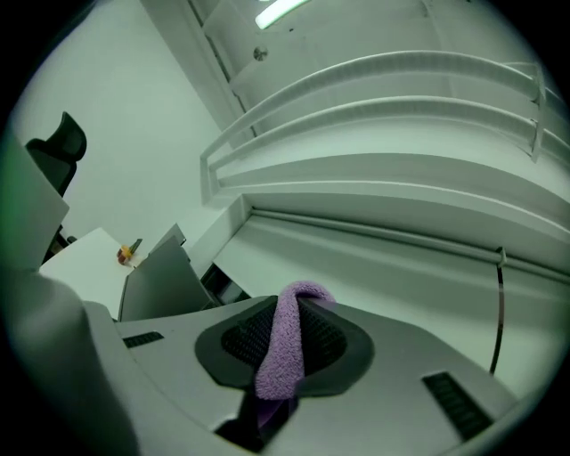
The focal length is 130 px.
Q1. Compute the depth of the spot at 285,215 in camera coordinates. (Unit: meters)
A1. about 1.014m

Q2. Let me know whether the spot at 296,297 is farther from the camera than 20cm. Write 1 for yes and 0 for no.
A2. 0

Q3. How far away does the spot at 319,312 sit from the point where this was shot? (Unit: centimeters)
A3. about 6.3cm

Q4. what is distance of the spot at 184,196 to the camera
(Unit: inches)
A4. about 58.9in

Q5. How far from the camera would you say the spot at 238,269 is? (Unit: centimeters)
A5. about 87.8cm

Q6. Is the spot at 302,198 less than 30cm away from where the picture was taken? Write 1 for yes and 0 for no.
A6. 0

